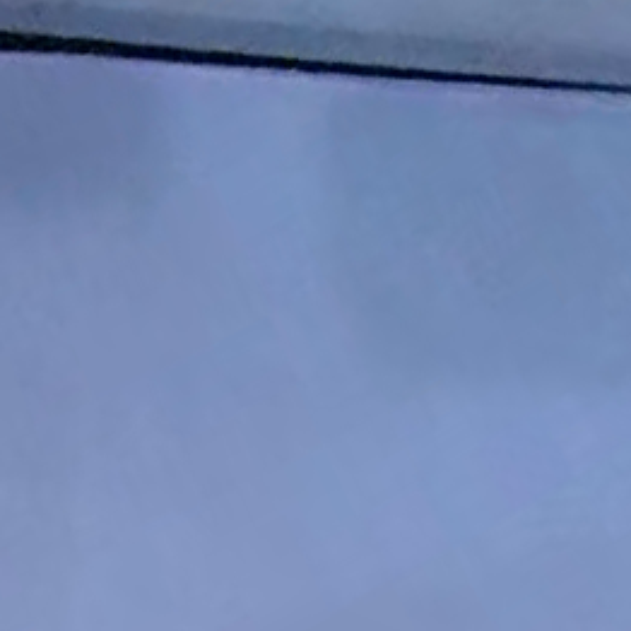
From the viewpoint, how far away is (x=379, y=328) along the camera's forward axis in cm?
82.7

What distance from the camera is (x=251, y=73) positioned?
913 millimetres

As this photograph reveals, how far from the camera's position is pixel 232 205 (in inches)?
32.99

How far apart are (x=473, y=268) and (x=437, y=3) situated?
0.219 metres

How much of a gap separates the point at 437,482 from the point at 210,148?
0.249 meters

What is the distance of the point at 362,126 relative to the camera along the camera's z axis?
91.2 cm

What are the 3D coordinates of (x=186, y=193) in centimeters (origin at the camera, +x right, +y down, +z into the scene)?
(-7.9, -7.5, 83.4)

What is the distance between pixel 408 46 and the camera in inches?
37.55

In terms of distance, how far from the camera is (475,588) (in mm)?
760

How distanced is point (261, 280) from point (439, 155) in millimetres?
167

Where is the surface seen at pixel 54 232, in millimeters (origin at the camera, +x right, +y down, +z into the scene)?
(-156, -50, 805)

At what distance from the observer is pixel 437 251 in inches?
34.03

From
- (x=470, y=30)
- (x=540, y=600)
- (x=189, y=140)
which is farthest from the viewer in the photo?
(x=470, y=30)

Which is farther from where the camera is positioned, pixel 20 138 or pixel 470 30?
pixel 470 30

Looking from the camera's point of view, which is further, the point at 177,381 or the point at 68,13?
the point at 68,13

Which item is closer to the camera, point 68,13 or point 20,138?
point 20,138

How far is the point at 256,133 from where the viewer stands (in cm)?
87.5

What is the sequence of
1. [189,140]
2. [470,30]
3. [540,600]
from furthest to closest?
[470,30], [189,140], [540,600]

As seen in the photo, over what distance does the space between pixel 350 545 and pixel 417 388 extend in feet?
0.349

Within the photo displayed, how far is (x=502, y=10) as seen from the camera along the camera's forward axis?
3.216 feet

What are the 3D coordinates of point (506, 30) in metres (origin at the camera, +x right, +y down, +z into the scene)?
(0.135, -0.203, 0.978)

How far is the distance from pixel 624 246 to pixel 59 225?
363 mm

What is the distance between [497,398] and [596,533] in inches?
3.69
